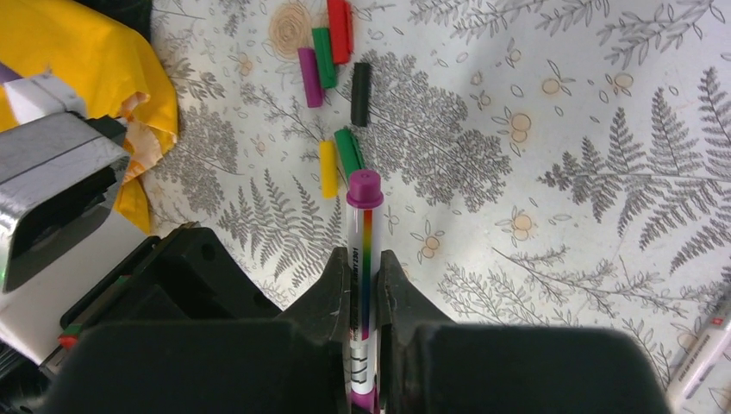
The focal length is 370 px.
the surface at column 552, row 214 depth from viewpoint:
21.9 cm
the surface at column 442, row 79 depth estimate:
23.1 cm
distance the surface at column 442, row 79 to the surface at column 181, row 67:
24.5 cm
